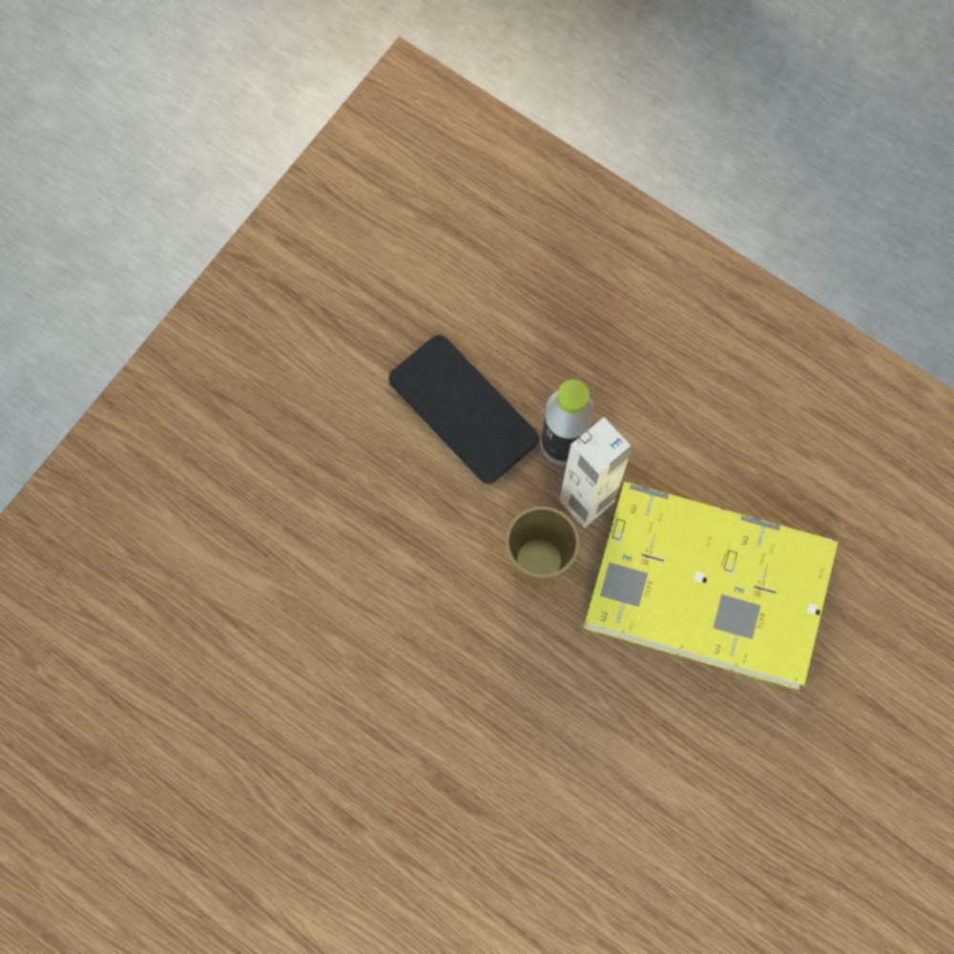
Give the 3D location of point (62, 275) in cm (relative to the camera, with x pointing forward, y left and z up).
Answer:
(268.1, 67.3, 32.8)

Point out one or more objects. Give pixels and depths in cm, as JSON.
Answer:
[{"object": "book", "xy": [712, 586], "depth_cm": 163.3}, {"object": "phone", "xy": [464, 409], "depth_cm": 170.6}]

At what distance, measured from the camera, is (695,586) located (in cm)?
163.3

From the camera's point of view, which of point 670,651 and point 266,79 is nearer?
point 670,651

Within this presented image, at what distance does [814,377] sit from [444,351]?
389 mm

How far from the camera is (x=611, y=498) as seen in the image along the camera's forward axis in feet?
5.420

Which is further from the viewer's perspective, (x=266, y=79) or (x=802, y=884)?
(x=266, y=79)

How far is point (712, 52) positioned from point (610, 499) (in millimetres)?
1408

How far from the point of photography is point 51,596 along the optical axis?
1.651 meters

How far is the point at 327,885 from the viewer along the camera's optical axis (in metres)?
1.571

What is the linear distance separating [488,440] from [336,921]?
1.637 ft

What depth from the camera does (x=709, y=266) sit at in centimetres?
176.6

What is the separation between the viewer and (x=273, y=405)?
1713 mm

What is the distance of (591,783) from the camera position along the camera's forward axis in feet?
5.258

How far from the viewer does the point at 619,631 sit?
1.619 m

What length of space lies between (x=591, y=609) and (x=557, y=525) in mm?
89

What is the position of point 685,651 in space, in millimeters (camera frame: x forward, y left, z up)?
(1614, -204, -170)
